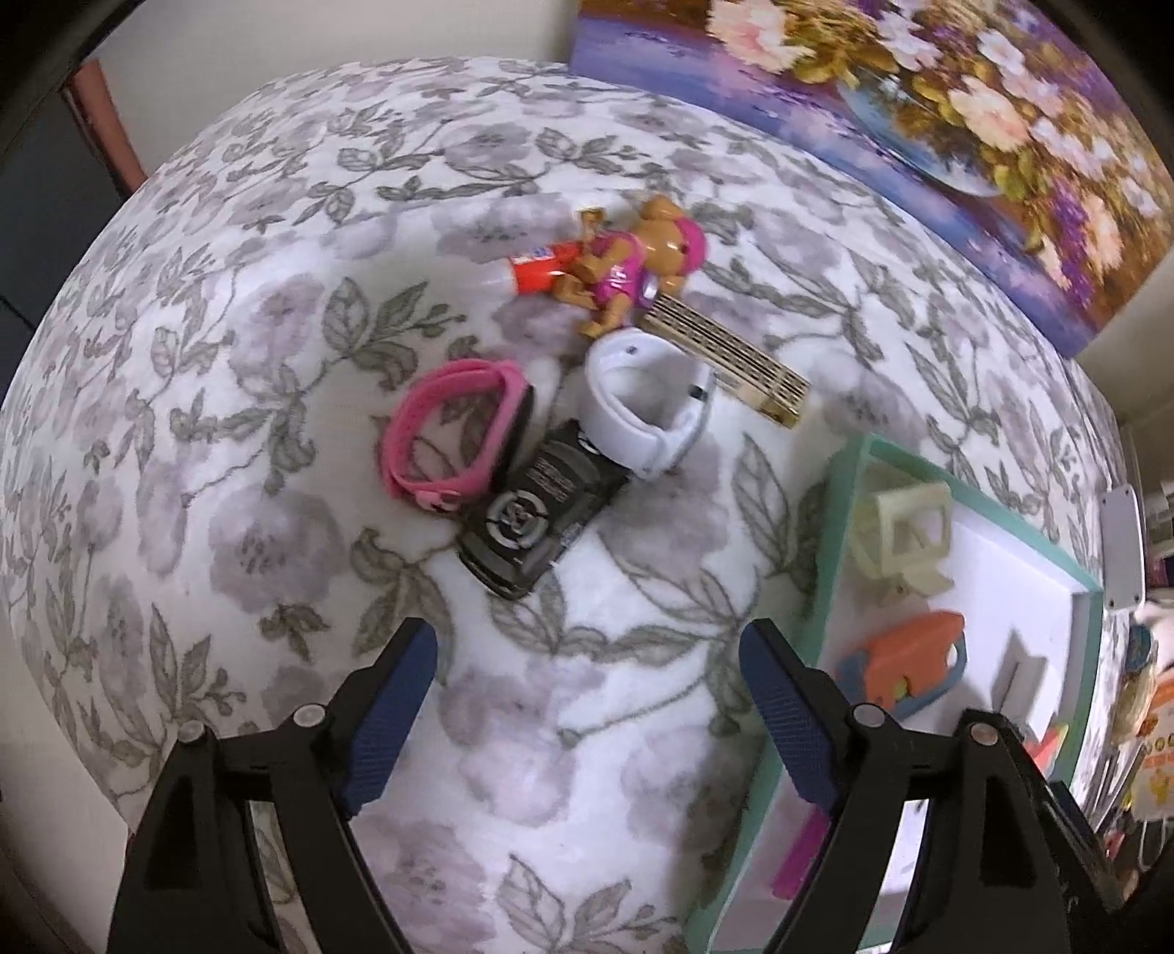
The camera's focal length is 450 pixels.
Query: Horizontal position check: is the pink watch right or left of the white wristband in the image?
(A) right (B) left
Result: B
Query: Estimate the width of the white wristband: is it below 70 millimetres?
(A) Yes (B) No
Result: A
